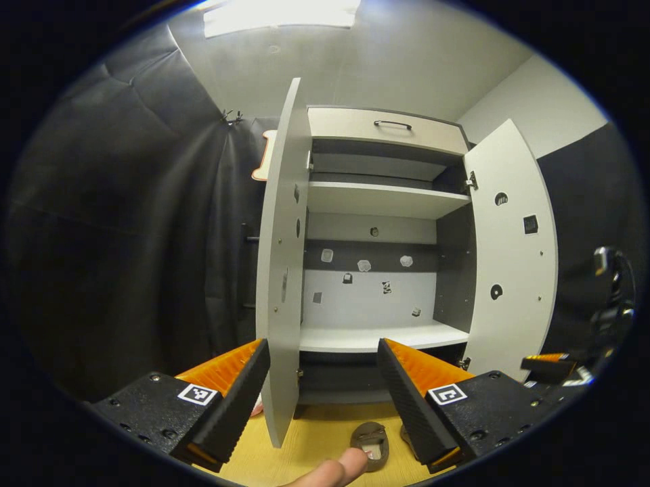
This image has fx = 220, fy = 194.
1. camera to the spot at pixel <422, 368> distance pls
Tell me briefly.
9.4 centimetres or so.
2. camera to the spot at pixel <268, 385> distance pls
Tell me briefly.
19.6 centimetres or so.
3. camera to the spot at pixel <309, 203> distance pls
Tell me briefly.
65.0 centimetres or so.
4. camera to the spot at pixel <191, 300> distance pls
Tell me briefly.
61.3 centimetres or so.
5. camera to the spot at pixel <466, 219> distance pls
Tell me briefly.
51.4 centimetres or so.
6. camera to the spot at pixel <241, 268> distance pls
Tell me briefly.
78.9 centimetres or so.
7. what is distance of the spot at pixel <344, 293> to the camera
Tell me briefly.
Maybe 70.5 centimetres.
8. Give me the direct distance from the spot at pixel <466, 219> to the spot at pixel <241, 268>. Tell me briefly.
approx 79.6 centimetres
